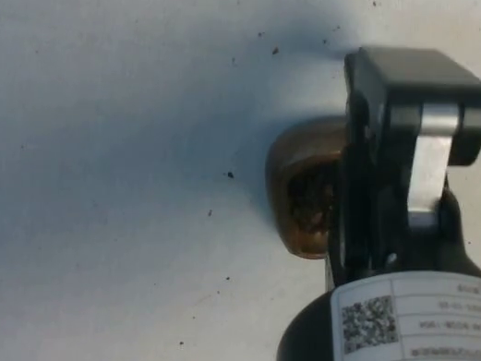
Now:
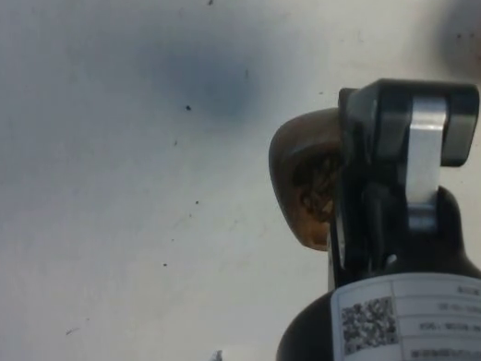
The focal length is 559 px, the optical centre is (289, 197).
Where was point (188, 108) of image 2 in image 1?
[231, 174]
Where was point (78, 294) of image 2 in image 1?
out of view
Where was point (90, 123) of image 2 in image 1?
[104, 188]
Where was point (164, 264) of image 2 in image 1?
[180, 343]
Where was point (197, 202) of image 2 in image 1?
[227, 279]
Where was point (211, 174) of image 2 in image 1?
[249, 249]
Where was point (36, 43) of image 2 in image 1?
[40, 92]
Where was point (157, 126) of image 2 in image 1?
[189, 194]
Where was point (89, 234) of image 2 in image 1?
[92, 310]
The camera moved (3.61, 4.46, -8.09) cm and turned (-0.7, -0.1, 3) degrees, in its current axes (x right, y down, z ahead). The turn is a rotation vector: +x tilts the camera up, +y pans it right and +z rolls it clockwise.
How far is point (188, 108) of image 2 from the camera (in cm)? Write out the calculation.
Match in image 1: (231, 174)
Lens distortion: small
With the camera's turn undone = (231, 174) rotated by (0.7, 0.1, -3) degrees = (231, 170)
Disparity in y = 170 − 108 = 62 px
Pixels from centre = 170 − 197 = -27 px
Depth = (focal length × move down − pixels from centre × move ahead) / disparity = (559 × 4.46 − (-27) × (-8.09)) / 62 = (2493.14 − 218.43) / 62 = 2274.71 / 62 = 36.7 cm
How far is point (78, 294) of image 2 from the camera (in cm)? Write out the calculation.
Match in image 1: out of view, so can't triangulate
Depth ≈ 48.8 cm
